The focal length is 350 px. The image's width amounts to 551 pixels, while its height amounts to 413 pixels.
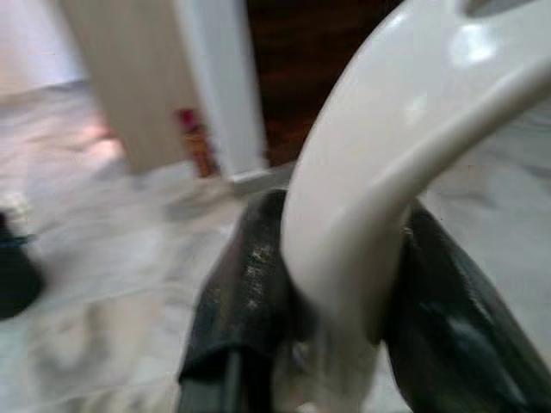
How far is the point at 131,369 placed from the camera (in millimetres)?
876

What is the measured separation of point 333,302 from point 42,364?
113.6 cm

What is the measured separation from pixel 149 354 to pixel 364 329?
0.972 metres

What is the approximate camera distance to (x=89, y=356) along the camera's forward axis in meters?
0.915

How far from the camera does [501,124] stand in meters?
0.071

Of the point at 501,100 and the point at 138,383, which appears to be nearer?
the point at 501,100

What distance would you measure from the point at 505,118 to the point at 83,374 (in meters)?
1.073

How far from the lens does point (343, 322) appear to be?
6.3 centimetres

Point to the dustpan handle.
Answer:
(386, 146)

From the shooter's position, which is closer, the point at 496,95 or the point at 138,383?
the point at 496,95

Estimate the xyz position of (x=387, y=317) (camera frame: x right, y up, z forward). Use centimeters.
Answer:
(2.2, -2.2, 6.7)

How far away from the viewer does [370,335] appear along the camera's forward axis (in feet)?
0.225

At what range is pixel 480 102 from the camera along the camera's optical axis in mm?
60

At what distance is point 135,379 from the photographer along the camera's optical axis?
858 mm

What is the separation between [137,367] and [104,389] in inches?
3.30

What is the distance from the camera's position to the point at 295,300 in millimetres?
61

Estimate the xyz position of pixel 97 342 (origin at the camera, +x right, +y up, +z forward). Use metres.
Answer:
(-0.480, -0.380, 0.943)

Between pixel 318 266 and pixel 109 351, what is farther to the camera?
pixel 109 351
